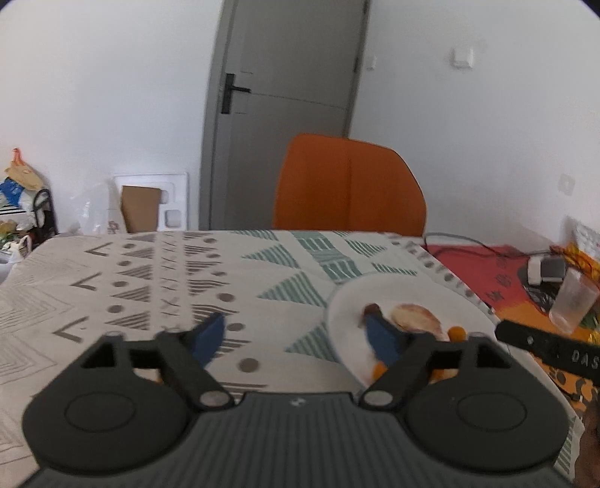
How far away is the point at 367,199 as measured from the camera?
2.596 feet

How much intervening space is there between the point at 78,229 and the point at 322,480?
1.75 meters

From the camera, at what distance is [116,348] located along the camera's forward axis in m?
0.07

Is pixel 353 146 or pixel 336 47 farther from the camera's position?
pixel 336 47

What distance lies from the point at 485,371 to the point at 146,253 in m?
0.39

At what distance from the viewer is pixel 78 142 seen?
3.713 feet

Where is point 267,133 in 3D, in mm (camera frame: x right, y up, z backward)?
(-172, 680, -1503)

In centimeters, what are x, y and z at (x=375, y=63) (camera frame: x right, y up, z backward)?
(44.8, 108.2, -130.0)

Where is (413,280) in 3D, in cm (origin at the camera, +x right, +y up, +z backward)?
(14.3, -3.6, -32.5)

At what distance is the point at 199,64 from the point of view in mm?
1189

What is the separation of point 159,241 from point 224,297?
0.556 feet

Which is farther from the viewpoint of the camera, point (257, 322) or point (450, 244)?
point (450, 244)

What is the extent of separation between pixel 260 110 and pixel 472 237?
1.25m

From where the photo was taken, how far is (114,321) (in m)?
0.23

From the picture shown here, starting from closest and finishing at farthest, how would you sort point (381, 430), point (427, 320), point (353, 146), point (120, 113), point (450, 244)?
point (381, 430) < point (427, 320) < point (450, 244) < point (353, 146) < point (120, 113)

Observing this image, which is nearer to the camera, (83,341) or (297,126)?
(83,341)

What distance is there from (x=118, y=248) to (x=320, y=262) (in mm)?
301

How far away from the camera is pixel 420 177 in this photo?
111.4 cm

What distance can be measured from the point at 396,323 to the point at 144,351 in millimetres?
272

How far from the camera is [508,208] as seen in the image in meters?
0.71

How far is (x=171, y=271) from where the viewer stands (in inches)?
12.84

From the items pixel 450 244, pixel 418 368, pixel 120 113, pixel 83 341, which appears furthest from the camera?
pixel 120 113

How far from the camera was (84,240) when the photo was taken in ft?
1.15
